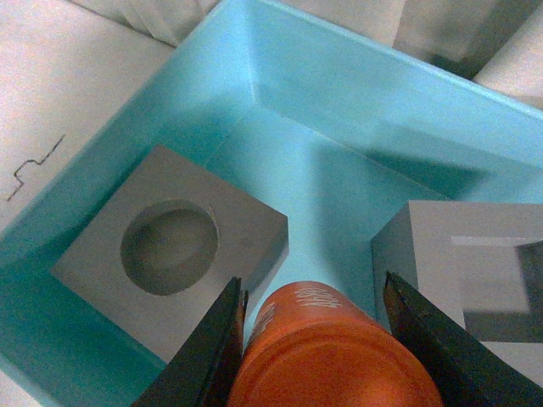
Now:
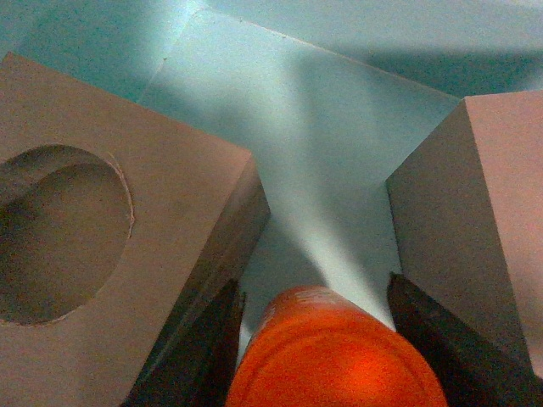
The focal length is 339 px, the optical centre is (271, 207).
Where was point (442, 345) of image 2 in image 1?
on the gripper
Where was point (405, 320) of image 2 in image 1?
on the gripper
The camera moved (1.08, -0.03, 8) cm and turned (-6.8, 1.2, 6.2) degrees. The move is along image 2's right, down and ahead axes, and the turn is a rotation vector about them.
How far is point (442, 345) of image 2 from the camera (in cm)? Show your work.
Match in image 1: it moves with the camera, so can't triangulate
Estimated depth ≈ 7.5 cm
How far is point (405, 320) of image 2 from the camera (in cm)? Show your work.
Match in image 1: it moves with the camera, so can't triangulate
Estimated depth ≈ 9.3 cm
